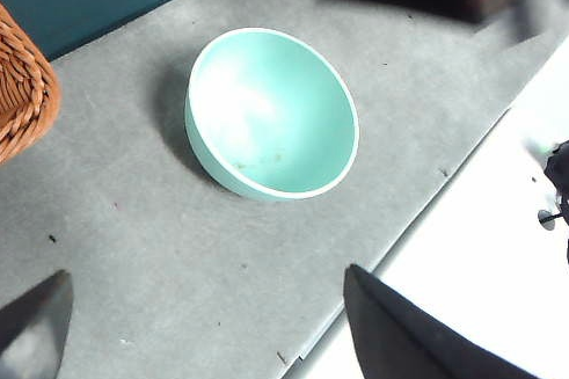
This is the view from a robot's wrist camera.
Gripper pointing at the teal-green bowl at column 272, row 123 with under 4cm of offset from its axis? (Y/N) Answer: N
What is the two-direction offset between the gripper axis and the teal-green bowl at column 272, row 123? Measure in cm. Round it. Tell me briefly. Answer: It's 5cm right and 5cm down.
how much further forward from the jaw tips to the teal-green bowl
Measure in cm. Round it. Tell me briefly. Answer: Close to 28cm.
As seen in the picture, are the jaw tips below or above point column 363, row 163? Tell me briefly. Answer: In the picture, the jaw tips are below point column 363, row 163.
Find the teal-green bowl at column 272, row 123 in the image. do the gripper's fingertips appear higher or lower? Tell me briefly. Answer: The gripper's fingertips are lower in the image.
